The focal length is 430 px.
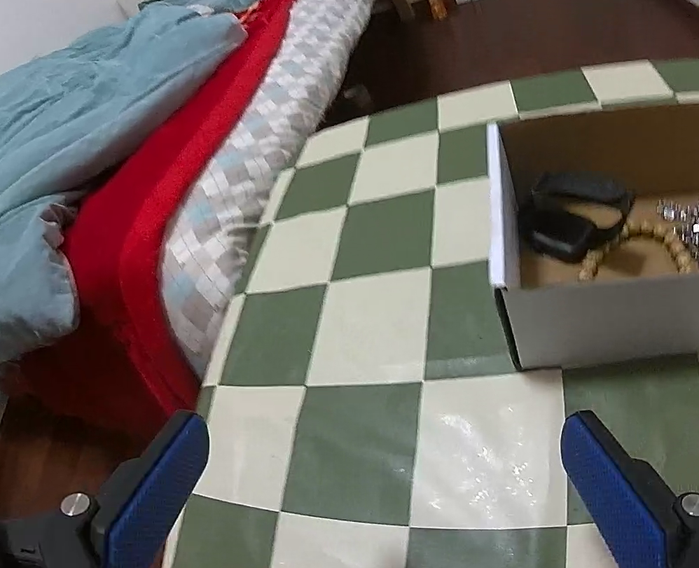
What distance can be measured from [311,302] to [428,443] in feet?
0.45

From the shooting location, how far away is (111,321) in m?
0.42

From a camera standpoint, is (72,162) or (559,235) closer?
(559,235)

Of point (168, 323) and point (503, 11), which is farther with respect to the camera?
point (503, 11)

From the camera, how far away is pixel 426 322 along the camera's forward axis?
0.828ft

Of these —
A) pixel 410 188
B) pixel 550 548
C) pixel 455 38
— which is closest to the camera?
pixel 550 548

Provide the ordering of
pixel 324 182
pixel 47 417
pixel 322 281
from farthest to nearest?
pixel 47 417, pixel 324 182, pixel 322 281

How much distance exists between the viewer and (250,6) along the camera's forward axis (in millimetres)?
1452

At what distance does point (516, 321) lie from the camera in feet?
0.57

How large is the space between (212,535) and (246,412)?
8.6 centimetres

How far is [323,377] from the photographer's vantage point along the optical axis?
0.856ft

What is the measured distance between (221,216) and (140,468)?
1.246 feet

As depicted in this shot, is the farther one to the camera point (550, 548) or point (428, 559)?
point (428, 559)

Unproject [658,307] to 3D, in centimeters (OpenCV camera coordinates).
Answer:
(12.7, 1.0, 14.4)

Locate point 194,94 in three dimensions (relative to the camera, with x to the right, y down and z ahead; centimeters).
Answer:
(-27.4, -32.8, 66.3)

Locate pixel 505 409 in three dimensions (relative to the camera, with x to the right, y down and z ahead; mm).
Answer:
(78, 63, 199)

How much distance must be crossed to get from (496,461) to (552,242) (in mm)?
130

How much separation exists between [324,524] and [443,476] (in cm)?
6.8

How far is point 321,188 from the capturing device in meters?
0.39

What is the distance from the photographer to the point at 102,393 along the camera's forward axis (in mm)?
559

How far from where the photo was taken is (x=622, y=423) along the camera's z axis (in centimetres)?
16.6

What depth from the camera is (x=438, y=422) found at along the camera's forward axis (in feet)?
0.69

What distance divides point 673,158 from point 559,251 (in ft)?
0.33
